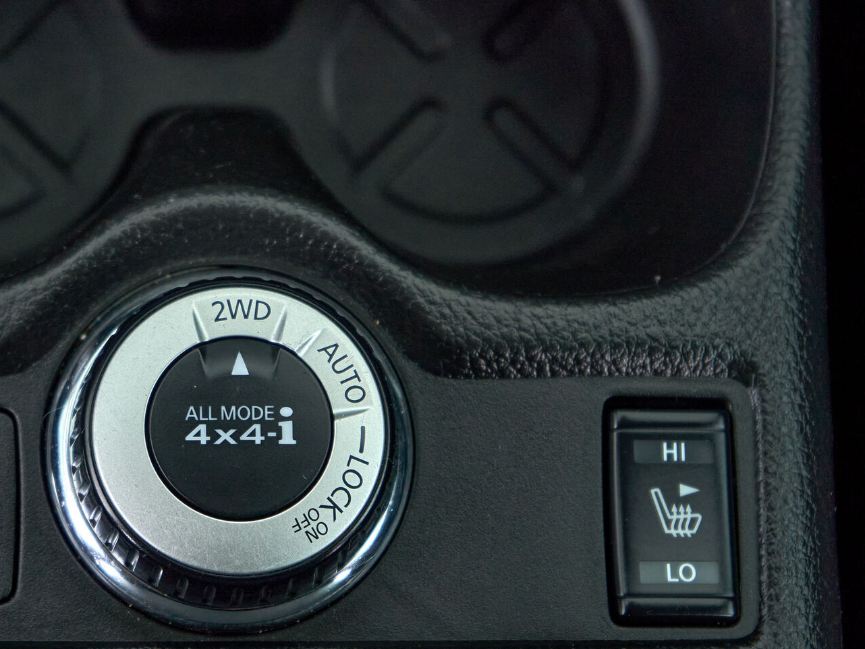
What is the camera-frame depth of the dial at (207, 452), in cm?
41.0
